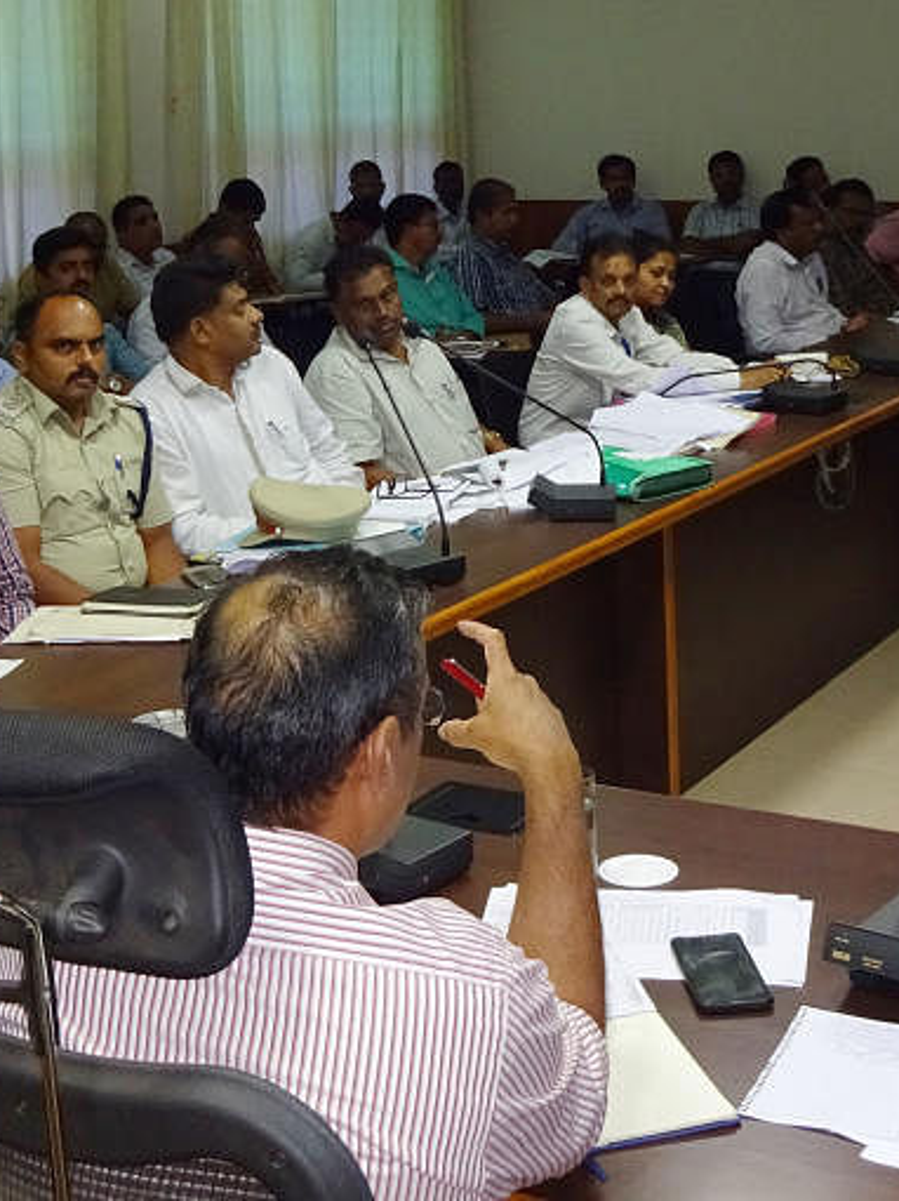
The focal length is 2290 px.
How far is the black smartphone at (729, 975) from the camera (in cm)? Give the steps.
Edge pixels: (683, 988), (773, 989)
True span parallel to the image plane ≈ 7.6 cm
Span in the image = √((773 - 683)² + (989 - 988)²) = 90 px
Depth = focal length × true span / span in the image = 2290 × 7.6 / 90 = 193.4 cm
